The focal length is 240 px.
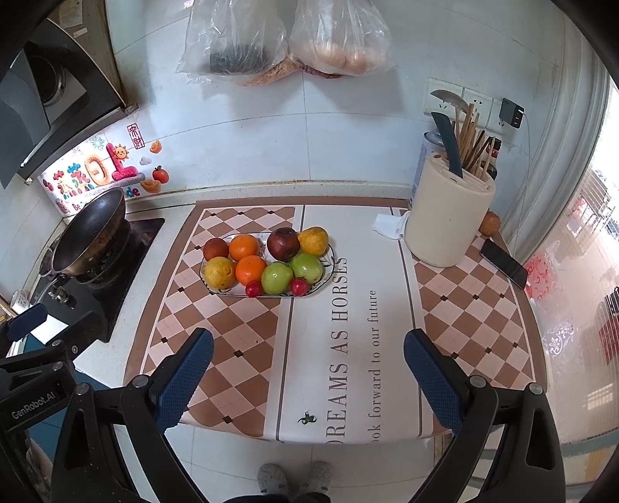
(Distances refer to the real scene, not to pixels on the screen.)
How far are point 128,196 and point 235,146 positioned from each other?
47.0 cm

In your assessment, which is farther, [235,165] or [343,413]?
[235,165]

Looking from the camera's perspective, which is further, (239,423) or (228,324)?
(228,324)

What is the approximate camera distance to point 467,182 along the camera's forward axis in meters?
0.33

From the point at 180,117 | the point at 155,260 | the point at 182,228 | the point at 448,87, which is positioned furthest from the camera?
the point at 182,228

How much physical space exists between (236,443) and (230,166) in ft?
3.76

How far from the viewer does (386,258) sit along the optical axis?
0.49 metres

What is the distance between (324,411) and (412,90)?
0.63 m

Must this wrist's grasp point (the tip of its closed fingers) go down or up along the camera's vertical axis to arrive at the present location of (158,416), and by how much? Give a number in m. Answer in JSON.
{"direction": "down", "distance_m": 0.017}

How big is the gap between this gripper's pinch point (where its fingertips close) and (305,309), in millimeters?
305

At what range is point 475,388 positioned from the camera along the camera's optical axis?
62 millimetres

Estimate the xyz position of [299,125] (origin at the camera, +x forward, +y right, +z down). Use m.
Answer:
(0.476, -0.020, -0.308)

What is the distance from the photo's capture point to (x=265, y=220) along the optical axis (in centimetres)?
58.3

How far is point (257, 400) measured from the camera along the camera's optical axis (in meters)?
0.33

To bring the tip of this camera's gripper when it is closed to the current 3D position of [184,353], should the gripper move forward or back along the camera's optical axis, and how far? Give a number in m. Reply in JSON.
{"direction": "back", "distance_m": 0.041}

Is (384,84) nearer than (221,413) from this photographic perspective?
No

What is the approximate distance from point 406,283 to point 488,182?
0.26 meters

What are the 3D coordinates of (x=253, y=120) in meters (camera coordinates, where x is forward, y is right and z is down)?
(0.467, -0.125, -0.324)

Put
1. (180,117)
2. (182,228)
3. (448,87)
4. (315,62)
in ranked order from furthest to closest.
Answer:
(182,228) → (180,117) → (448,87) → (315,62)

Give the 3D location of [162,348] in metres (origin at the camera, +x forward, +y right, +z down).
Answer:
(0.386, -0.286, 0.169)

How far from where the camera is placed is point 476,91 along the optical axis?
0.33m

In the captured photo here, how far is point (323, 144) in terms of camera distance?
0.51 metres

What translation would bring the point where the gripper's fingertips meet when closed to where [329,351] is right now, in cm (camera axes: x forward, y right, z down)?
(24.9, 3.5, 11.2)

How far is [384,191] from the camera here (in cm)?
59.6

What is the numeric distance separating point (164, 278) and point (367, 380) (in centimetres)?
48.4

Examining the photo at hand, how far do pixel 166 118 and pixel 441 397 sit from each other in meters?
0.69

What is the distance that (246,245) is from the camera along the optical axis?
462 mm
